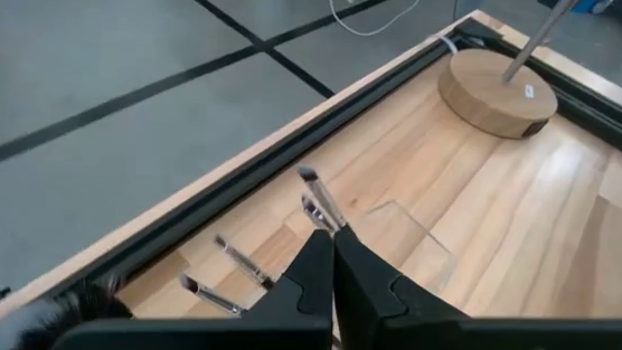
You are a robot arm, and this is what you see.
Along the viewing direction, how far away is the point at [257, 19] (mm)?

2076mm

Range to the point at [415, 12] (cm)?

256.5cm

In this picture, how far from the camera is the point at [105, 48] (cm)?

165.2cm

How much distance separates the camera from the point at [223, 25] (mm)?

1965mm

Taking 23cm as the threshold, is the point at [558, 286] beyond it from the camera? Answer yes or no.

yes

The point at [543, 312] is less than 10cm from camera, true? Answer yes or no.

no

